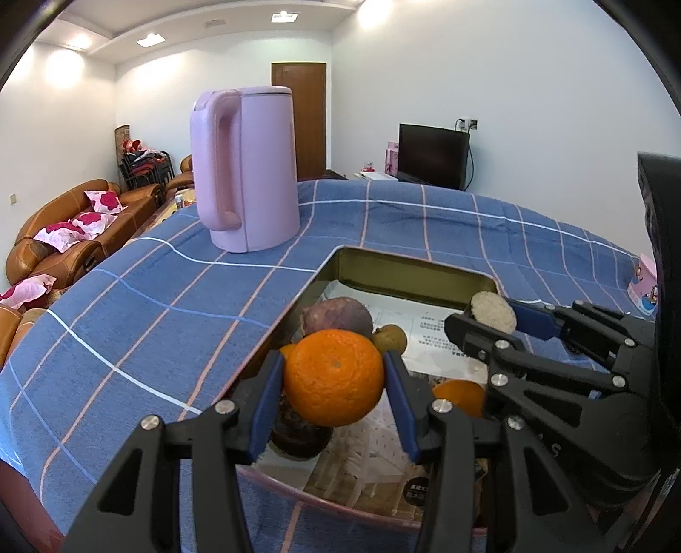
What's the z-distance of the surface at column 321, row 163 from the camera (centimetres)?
Maybe 401.8 cm.
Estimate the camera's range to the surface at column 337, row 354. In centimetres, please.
Estimated at 10.7 cm.
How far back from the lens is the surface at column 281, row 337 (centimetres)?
It's 16.3 cm away.
